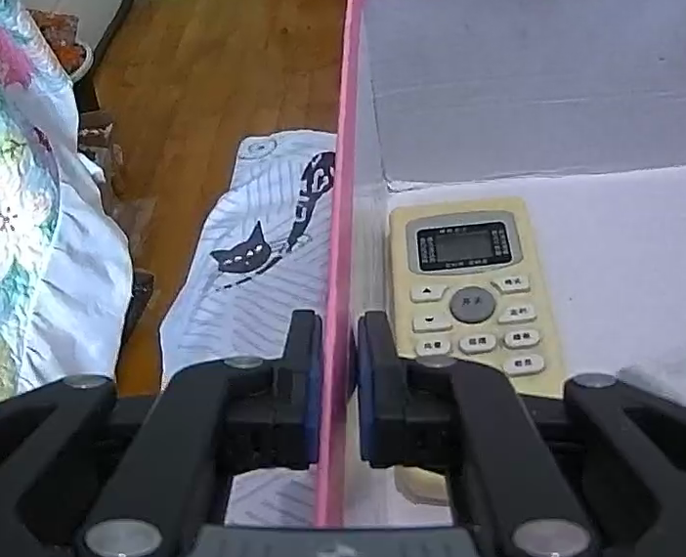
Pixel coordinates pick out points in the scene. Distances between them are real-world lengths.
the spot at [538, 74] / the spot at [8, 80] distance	89.6 cm.
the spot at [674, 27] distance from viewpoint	24.9 cm.
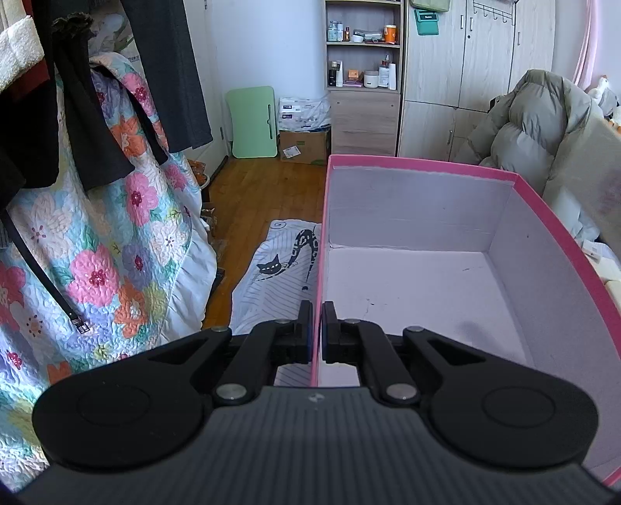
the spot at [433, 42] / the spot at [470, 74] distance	31.6 cm.
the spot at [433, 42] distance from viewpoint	132.0 cm.
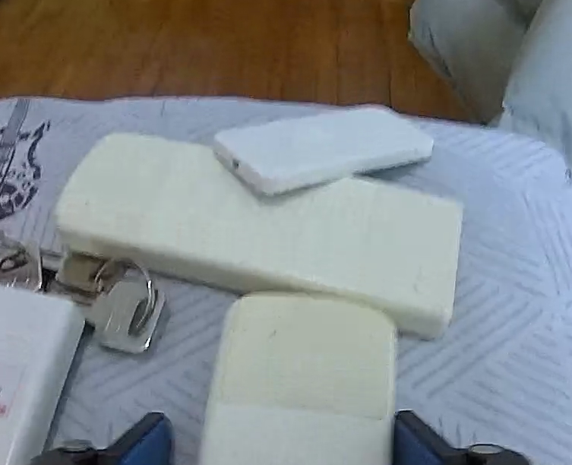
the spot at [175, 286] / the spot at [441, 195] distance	10.5 cm.
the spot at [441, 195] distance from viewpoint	21.3 cm.
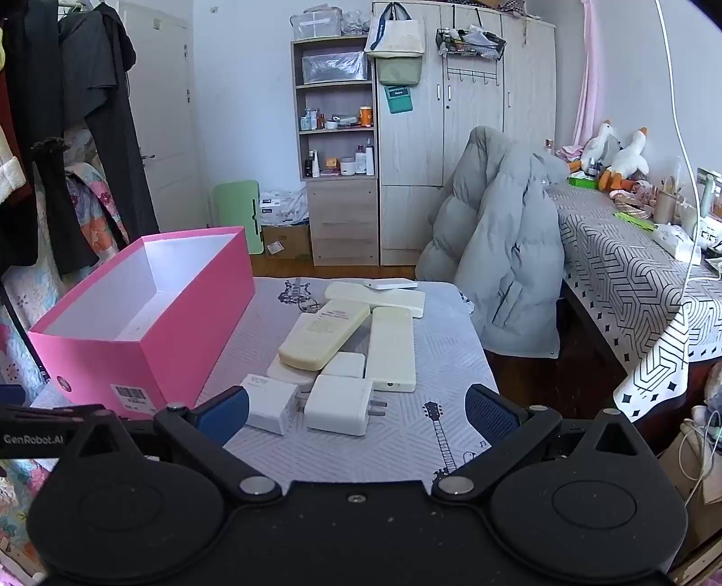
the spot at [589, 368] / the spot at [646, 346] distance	32.6 cm.
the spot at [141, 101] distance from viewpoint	133.5 cm.
